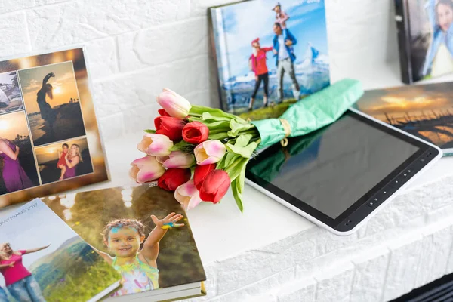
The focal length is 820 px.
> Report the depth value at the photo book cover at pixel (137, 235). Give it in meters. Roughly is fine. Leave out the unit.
1.2
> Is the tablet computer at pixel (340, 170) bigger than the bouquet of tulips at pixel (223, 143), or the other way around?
bouquet of tulips
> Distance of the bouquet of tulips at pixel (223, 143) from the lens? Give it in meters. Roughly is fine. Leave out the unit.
1.3
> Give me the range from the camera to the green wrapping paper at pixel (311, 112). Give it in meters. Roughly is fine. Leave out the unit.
1.4
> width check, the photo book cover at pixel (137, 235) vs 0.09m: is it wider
Yes
